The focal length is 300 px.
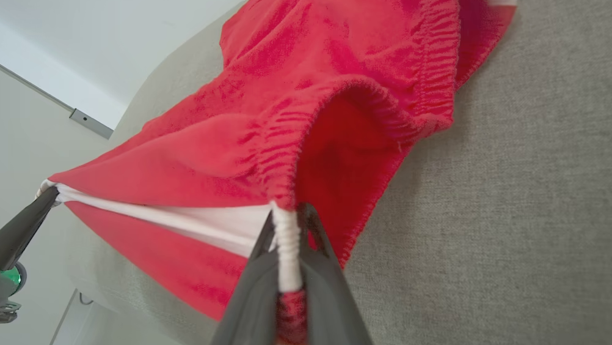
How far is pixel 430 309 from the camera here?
12.6cm

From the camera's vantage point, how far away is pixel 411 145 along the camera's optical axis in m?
0.154

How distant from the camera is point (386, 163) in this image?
153 mm

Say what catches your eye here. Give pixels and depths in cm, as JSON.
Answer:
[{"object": "gathered elastic waistband", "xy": [432, 52], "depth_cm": 15.7}]

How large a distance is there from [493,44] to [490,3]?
0.022 meters

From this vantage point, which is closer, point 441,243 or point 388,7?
point 441,243

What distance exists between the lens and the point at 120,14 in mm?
777

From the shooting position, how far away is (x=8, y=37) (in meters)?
0.854

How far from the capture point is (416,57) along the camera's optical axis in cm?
16.0

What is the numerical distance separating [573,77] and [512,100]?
24mm

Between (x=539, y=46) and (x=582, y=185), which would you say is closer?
(x=582, y=185)

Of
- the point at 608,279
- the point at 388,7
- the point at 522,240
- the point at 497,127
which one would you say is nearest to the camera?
the point at 608,279

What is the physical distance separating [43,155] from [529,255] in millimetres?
1202

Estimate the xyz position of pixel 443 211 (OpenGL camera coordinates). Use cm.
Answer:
(6.5, -1.9, -14.0)

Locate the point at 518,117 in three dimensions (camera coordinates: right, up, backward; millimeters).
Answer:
(97, 25, -138)

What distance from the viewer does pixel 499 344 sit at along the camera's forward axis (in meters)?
0.107

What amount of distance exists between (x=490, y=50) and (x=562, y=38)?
3.0 centimetres

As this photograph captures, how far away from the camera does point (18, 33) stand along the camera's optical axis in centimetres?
87.5
